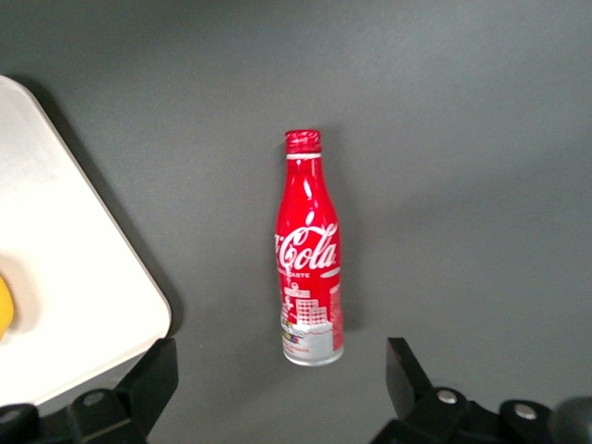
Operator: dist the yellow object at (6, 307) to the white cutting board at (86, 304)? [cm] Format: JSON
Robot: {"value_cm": 6.7}
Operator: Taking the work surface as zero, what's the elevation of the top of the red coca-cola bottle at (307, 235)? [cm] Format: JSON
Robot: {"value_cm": 5.1}
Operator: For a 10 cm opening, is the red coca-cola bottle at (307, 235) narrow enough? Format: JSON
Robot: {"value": true}
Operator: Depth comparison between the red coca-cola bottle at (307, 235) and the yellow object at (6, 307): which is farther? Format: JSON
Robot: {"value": "yellow object"}
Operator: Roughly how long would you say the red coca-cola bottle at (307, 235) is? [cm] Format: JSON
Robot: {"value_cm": 18.4}
